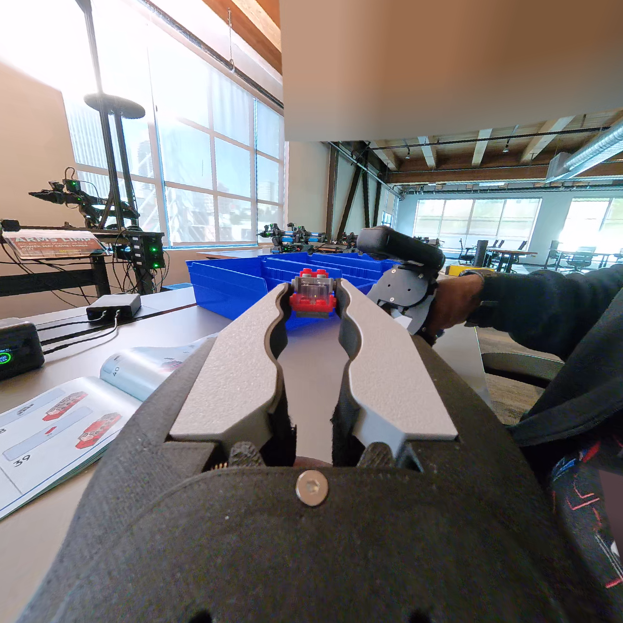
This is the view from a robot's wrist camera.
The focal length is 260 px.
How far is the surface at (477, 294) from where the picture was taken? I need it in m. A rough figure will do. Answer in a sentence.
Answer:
The estimated depth of the surface at (477, 294) from the camera is 0.4 m.
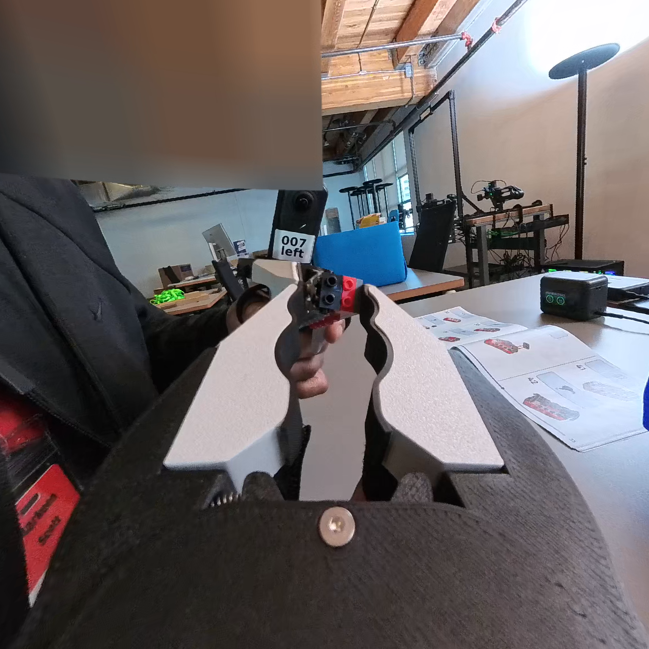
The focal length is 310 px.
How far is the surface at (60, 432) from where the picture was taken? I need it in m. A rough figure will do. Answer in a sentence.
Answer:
The estimated depth of the surface at (60, 432) from the camera is 0.2 m.
